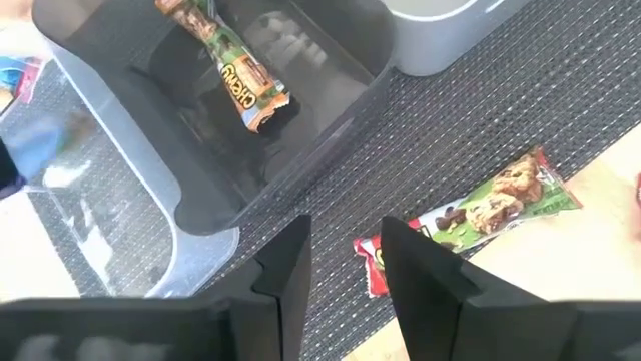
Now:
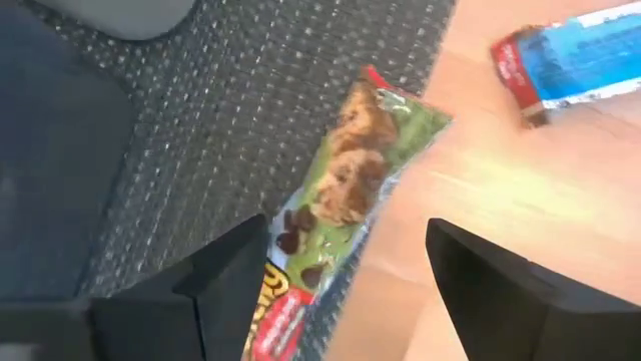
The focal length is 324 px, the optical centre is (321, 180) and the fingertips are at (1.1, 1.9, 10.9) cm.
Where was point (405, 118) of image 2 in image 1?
[549, 192]
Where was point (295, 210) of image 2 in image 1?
[455, 208]
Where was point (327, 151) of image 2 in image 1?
[489, 187]
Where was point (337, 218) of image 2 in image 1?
[477, 225]
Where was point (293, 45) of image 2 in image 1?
[495, 114]
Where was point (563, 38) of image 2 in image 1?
out of view
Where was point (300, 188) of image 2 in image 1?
[462, 198]
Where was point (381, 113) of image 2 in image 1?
[535, 182]
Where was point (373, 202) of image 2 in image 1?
[501, 227]
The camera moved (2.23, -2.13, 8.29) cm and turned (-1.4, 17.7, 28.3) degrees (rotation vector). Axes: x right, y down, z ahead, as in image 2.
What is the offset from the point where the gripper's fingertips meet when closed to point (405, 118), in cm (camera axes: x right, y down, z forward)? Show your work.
Match in image 1: (549, 192)
Lens distortion: small
Corrected for the turn = (549, 192) rotated by (1.4, -17.7, -28.3) degrees = (407, 111)
Shift in y = 111 - 118 = -7 px, too small to triangulate
Depth: about 11.2 cm
Right of the camera = (x - centre x) * depth / focal length = (405 - 321) * 11.2 / 324 = 2.9 cm
Down from the camera = (y - centre y) * depth / focal length = (118 - 180) * 11.2 / 324 = -2.1 cm
From the fingertips = (right, down, depth) - fingertips = (2.9, -2.1, 11.2) - (1.1, 1.9, 10.9) = (1.8, -4.0, 0.3) cm
Would the fingertips close on that exact spot? no
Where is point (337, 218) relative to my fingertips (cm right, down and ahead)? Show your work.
Match in image 1: (477, 225)
Lens distortion: small
Corrected for the turn = (477, 225) rotated by (1.4, -17.7, -28.3) degrees = (371, 164)
Shift in y = 164 - 218 = -54 px
Pixels from centre = 164 - 180 = -16 px
Depth = (focal length * move down - pixels from centre * move ahead) / shift = (324 * (-2.13) - (-16) * 8.29) / (-54) = (-690.12 - (-132.64)) / (-54) = -557.48 / (-54) = 10.3 cm
Right of the camera = (x - centre x) * depth / focal length = (337 - 321) * 10.3 / 324 = 0.5 cm
Down from the camera = (y - centre y) * depth / focal length = (218 - 180) * 10.3 / 324 = 1.2 cm
From the fingertips = (right, down, depth) - fingertips = (0.5, 1.2, 10.3) - (1.1, 1.9, 10.9) = (-0.6, -0.7, -0.6) cm
Would the fingertips close on that exact spot? yes
